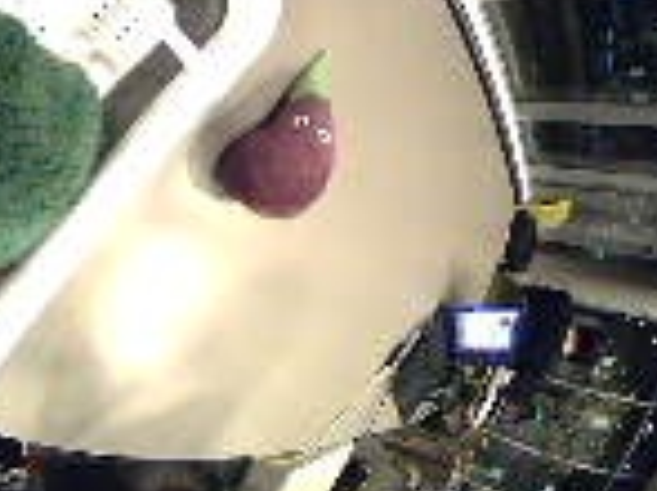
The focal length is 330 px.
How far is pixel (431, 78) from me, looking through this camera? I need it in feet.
2.0 ft
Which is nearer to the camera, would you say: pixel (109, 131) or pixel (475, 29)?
pixel (109, 131)
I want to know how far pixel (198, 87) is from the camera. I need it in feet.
0.5 ft
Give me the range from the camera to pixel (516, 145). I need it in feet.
9.0 ft
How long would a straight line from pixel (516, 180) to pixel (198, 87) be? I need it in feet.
11.9 ft
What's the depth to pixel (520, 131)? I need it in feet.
9.2 ft
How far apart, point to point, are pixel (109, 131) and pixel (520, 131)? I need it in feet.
10.9 ft
